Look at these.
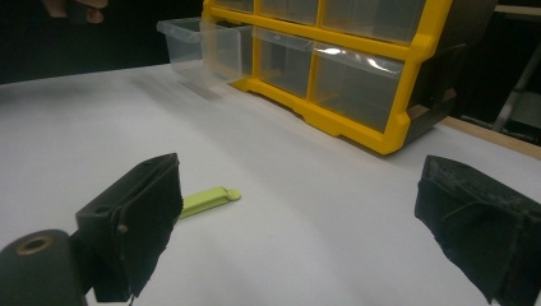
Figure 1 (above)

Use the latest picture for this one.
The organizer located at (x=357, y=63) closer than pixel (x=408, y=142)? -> Yes
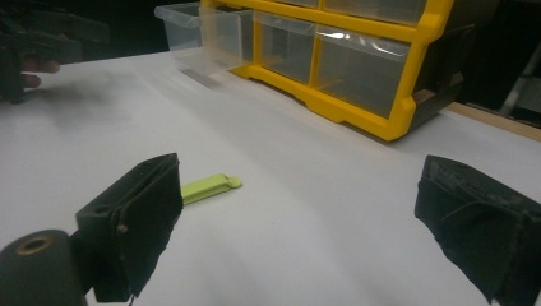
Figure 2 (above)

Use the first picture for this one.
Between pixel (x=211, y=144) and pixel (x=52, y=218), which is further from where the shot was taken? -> Pixel (x=211, y=144)
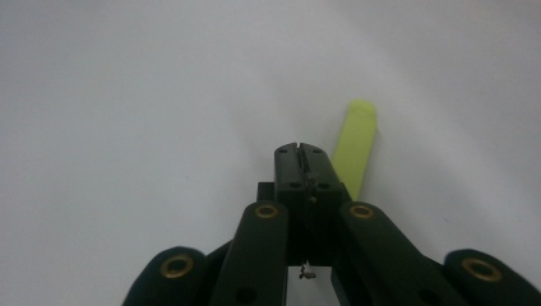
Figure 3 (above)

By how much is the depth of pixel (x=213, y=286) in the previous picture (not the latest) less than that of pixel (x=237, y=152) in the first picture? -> 144 mm
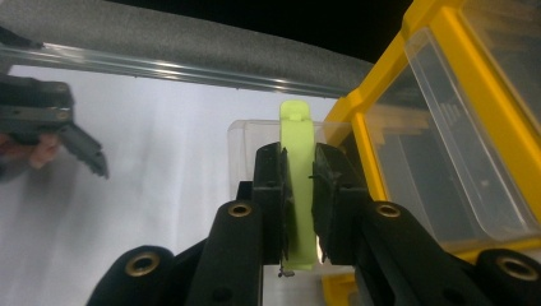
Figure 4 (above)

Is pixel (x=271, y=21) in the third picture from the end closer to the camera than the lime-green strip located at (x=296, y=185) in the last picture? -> No
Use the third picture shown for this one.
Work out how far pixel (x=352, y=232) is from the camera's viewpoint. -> 65 mm
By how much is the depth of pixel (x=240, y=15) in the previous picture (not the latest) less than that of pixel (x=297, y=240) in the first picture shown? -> 45 mm
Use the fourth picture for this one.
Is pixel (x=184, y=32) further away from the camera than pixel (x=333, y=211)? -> Yes
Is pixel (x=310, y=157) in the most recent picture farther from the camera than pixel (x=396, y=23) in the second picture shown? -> No
